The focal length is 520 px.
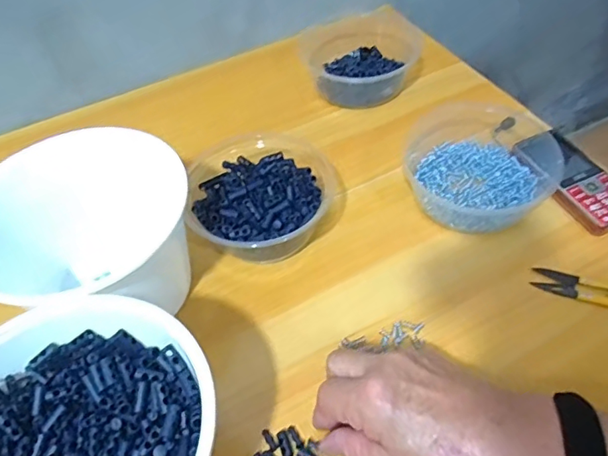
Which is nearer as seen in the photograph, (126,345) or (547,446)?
(547,446)

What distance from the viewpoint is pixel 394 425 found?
295mm

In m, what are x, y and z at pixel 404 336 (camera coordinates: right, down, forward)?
(0.082, 0.089, 0.421)

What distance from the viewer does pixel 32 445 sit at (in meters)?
0.328

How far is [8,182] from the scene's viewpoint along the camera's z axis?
40.2 cm

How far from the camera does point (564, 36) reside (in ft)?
3.345

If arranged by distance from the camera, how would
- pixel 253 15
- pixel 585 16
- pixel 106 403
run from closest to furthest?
1. pixel 106 403
2. pixel 253 15
3. pixel 585 16

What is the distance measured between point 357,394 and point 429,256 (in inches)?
7.88

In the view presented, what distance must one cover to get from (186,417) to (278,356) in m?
0.117

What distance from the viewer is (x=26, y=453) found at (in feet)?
1.064

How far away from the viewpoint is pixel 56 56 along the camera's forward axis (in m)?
0.599

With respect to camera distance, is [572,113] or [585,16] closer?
[585,16]

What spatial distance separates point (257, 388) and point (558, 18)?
947 millimetres

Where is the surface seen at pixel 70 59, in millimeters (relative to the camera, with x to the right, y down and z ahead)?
(-274, -197, 614)

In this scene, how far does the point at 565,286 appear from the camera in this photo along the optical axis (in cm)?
44.1

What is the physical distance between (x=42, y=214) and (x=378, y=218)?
301mm

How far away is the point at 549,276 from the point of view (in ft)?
1.477

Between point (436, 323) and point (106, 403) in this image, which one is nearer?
point (106, 403)

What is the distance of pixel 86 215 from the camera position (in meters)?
0.440

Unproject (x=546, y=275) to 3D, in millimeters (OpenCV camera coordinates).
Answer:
(215, 42, 451)

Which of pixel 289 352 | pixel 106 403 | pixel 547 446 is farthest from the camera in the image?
pixel 289 352

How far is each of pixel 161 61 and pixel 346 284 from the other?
0.417 m

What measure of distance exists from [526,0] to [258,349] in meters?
0.851
